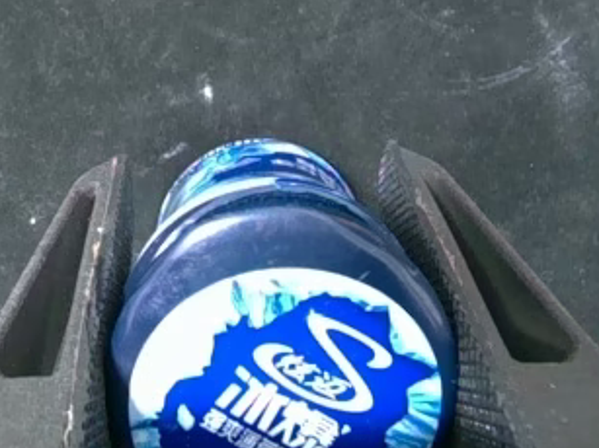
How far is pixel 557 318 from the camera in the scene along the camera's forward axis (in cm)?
8.9

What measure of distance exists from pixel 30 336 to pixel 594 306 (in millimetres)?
141

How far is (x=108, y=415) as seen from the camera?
0.08 metres

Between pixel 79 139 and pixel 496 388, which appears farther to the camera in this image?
pixel 79 139

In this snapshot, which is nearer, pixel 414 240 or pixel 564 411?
pixel 564 411

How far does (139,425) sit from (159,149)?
8.1cm

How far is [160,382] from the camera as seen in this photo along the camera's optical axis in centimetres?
7.4

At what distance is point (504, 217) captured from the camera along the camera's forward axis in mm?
162

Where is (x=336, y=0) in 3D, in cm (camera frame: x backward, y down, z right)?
(-14.3, -5.0, 0.8)

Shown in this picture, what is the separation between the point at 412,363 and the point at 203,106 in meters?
0.09

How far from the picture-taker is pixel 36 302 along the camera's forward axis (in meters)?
0.09

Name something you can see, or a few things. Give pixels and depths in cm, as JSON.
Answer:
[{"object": "small blue-and-white tub", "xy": [285, 367], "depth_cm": 7.6}]

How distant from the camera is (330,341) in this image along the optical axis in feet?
0.25

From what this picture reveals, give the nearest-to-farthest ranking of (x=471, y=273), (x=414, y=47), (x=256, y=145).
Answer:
(x=471, y=273) → (x=256, y=145) → (x=414, y=47)

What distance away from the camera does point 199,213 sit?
0.09m

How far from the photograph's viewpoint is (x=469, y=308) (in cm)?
8.8

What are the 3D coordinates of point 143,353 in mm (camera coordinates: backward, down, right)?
(-73, 15, -19)

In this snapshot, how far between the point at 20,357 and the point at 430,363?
0.05 metres
